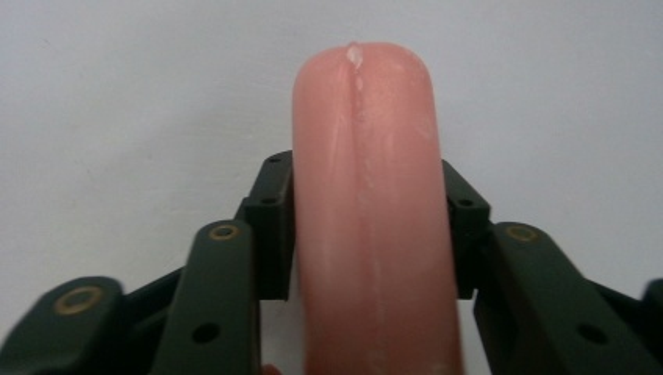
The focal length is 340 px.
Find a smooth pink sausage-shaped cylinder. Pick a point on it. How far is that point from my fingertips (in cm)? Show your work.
Where the fingertips would meet: pixel (346, 173), depth ~ 10.8 cm
Smooth pink sausage-shaped cylinder: pixel (374, 238), depth ~ 6.3 cm
Forward = object depth - fingertip depth = 6.3 - 10.8 = -4.5 cm
Right of the fingertips ~ 0.3 cm
Down from the fingertips ~ 1.4 cm
Distance = sqrt(forward**2 + right**2 + down**2) = sqrt((-4.5)**2 + 0.3**2 + 1.4**2) = 4.7 cm
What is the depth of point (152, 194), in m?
0.112
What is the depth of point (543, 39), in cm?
13.1
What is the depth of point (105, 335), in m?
0.052
